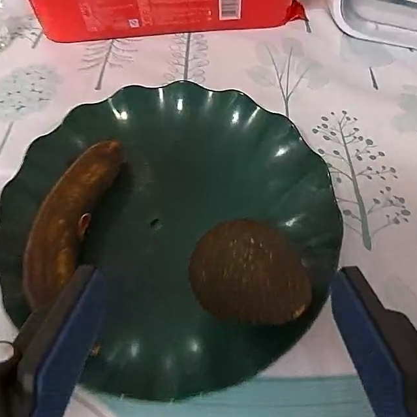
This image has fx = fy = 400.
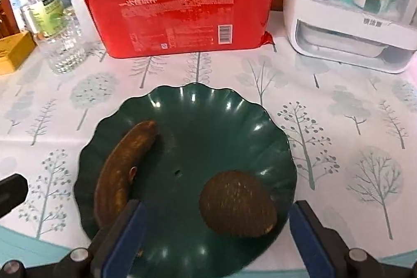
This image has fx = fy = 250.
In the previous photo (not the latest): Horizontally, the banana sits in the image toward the left.
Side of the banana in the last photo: left.
